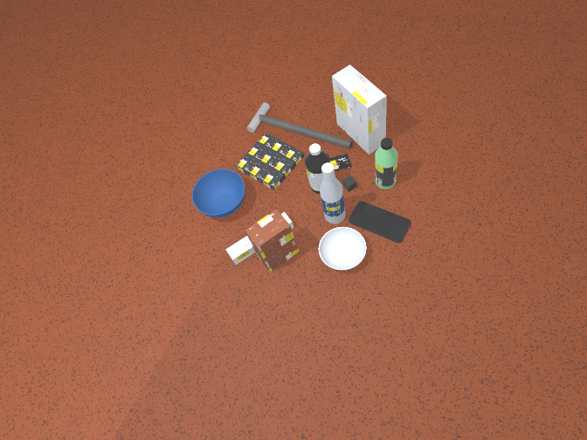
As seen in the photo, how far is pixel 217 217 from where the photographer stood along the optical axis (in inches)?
53.86

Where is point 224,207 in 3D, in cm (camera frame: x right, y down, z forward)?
(-20.5, -3.8, 142.4)

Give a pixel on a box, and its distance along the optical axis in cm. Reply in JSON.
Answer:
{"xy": [272, 240], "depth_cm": 118.7}

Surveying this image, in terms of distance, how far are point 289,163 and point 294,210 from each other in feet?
0.515

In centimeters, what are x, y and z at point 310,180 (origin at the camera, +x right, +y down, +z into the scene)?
(4.9, -11.3, 135.8)

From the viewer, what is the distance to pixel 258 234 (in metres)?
1.184

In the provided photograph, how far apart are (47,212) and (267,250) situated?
790 millimetres

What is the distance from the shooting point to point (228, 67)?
5.646ft

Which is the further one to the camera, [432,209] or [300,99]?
[300,99]

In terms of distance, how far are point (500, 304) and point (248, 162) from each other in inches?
31.94

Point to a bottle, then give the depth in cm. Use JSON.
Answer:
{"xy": [386, 165], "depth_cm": 127.1}

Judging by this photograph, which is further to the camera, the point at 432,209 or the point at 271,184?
the point at 271,184

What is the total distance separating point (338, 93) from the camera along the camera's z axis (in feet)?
4.500

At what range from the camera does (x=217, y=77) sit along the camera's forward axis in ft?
5.593

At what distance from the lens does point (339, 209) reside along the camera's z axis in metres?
1.286

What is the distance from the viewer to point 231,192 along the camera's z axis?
1445 millimetres

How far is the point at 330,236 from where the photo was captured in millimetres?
1303

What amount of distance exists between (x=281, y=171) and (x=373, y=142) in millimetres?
286
